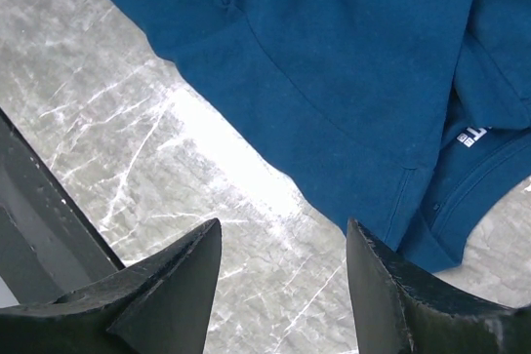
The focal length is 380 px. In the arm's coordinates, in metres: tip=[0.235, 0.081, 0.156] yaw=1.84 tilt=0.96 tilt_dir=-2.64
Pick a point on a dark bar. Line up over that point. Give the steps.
Dark bar: pixel (24, 195)
Spot straight below the gripper: (352, 215)
Error right in the picture: about -0.340 m
Error up in the picture: about 0.015 m
Picture right, in the arm's axes = (cos(yaw), sin(yaw)) = (cos(1.84), sin(1.84)) = (-0.266, 0.964)
Picture up, in the arm's axes = (-sin(yaw), cos(yaw)) = (-0.964, -0.266)
Move = error right * picture right + error up * picture up = -0.340 * (-0.266, 0.964) + 0.015 * (-0.964, -0.266) = (0.076, -0.332) m
Target = tip + move = (0.235, 0.081) + (0.076, -0.332) = (0.311, -0.251) m
Distance to move = sqrt(0.076^2 + (-0.332)^2) = 0.341 m
Lined up already (within 0.02 m)? 0.341 >= 0.02, so no
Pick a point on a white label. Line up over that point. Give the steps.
White label: pixel (471, 136)
Spot straight below the gripper: (352, 215)
Error right in the picture: about 0.083 m
Error up in the picture: about 0.056 m
Picture right, in the arm's axes = (cos(yaw), sin(yaw)) = (cos(1.84), sin(1.84)) = (-0.266, 0.964)
Picture up, in the arm's axes = (-sin(yaw), cos(yaw)) = (-0.964, -0.266)
Move = error right * picture right + error up * picture up = 0.083 * (-0.266, 0.964) + 0.056 * (-0.964, -0.266) = (-0.076, 0.065) m
Target = tip + move = (0.235, 0.081) + (-0.076, 0.065) = (0.159, 0.146) m
Distance to move = sqrt((-0.076)^2 + 0.065^2) = 0.100 m
Lined up already (within 0.02 m)? 0.100 >= 0.02, so no
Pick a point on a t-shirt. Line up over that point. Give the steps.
T-shirt: pixel (347, 58)
Spot straight below the gripper: (352, 215)
Error right in the picture: about 0.000 m
Error up in the picture: about 0.114 m
Picture right, in the arm's axes = (cos(yaw), sin(yaw)) = (cos(1.84), sin(1.84)) = (-0.266, 0.964)
Picture up, in the arm's axes = (-sin(yaw), cos(yaw)) = (-0.964, -0.266)
Move = error right * picture right + error up * picture up = 0.000 * (-0.266, 0.964) + 0.114 * (-0.964, -0.266) = (-0.110, -0.030) m
Target = tip + move = (0.235, 0.081) + (-0.110, -0.030) = (0.125, 0.051) m
Distance to move = sqrt((-0.110)^2 + (-0.030)^2) = 0.114 m
Lined up already (within 0.02 m)? 0.114 >= 0.02, so no
